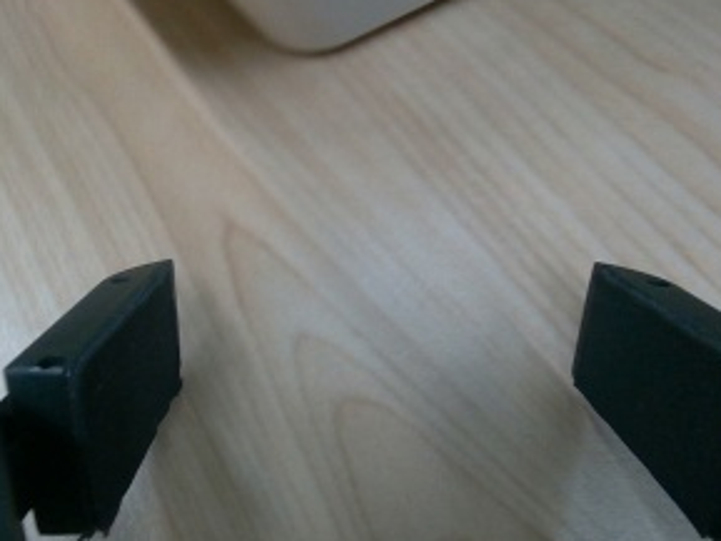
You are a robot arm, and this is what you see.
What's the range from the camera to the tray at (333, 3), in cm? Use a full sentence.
The tray at (333, 3) sits 13.4 cm from the camera.
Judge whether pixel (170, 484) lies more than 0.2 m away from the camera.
no
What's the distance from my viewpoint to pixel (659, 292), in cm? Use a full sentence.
The distance between the lens and pixel (659, 292) is 8.1 cm.
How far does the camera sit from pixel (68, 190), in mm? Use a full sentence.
Along the camera's viewing axis, pixel (68, 190) is 121 mm out.
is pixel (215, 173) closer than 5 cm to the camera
no
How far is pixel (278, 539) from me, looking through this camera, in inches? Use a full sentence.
From the viewpoint of this photo, pixel (278, 539) is 3.6 in away.
